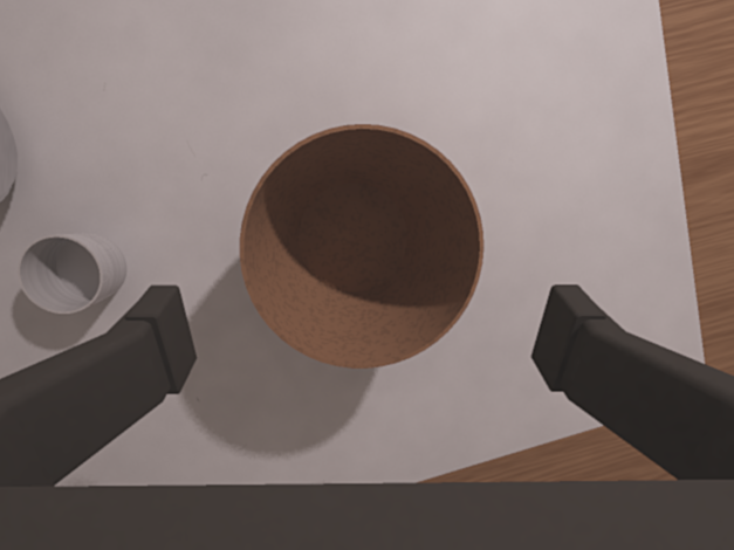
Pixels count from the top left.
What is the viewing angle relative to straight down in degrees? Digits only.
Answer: 11
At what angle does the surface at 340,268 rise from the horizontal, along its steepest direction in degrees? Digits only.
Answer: 0
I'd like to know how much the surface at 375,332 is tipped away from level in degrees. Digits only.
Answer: 79
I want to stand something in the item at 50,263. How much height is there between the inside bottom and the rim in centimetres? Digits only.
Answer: 2.4
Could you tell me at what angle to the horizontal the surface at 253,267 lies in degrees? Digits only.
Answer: 85
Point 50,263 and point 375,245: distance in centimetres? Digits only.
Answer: 17.1
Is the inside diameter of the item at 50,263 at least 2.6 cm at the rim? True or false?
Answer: true
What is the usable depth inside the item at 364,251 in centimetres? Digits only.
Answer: 6.8
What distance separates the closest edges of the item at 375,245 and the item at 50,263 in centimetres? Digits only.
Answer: 8.0
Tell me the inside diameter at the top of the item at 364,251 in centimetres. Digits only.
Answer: 9.3
